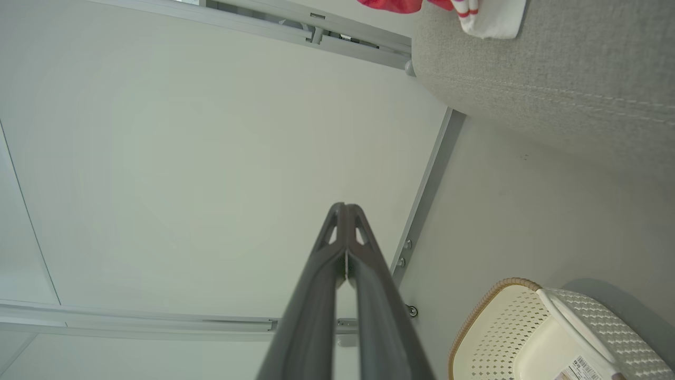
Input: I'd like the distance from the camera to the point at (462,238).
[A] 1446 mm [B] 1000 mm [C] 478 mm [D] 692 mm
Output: D
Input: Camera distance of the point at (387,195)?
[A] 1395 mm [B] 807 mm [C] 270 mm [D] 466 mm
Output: B
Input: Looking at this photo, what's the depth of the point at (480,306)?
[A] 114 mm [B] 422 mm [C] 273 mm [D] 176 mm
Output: B
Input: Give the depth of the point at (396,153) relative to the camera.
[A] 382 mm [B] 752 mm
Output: B
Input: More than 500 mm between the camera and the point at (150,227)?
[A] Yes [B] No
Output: A
